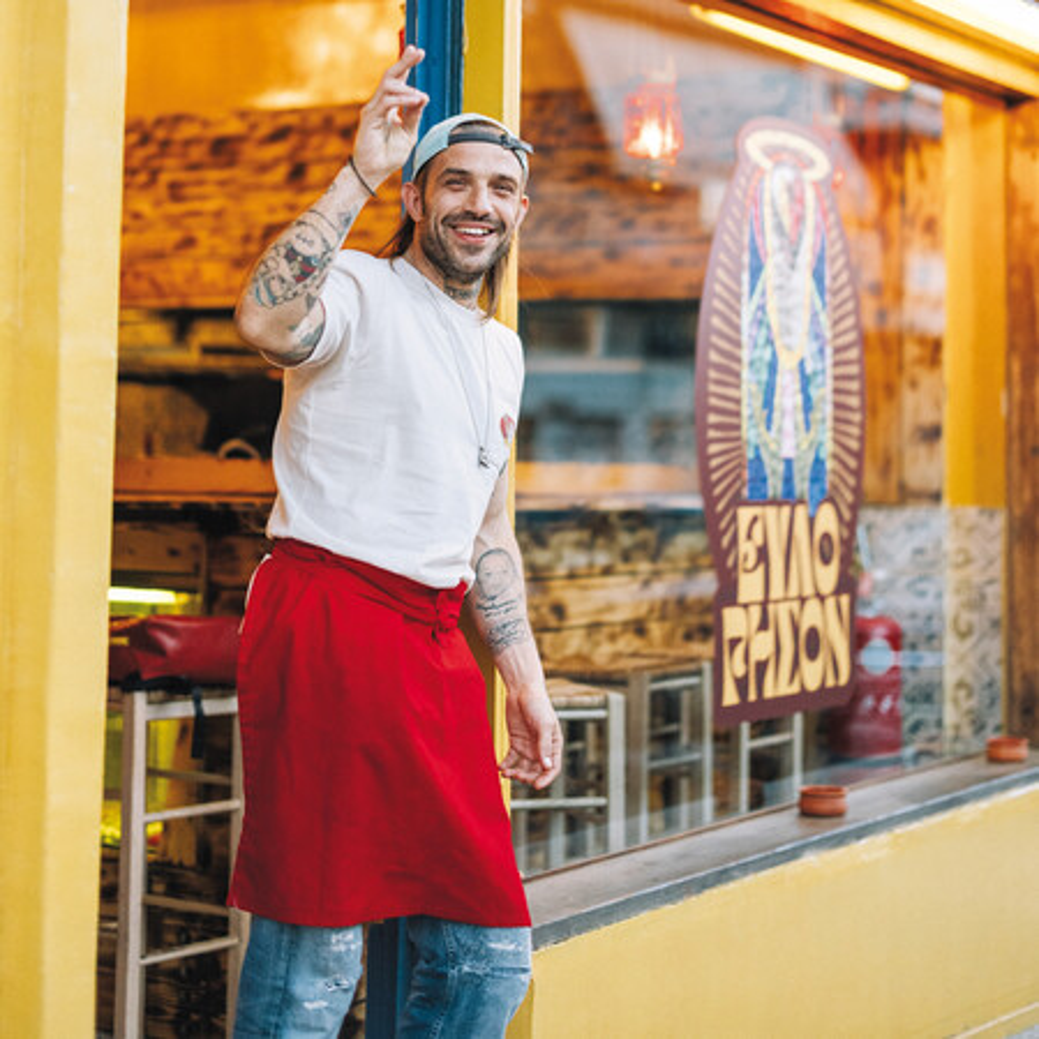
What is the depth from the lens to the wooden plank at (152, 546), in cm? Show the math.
Edges: (111, 547), (205, 551)
True size parallel to the image plane ~ 29.1 cm
Size in pixels = sqrt((205 - 111)**2 + (551 - 547)**2) = 94 px
Focal length ~ 1540 px
Depth = focal length * true size / size in pixels = 1540 * 29.1 / 94 = 476.7 cm
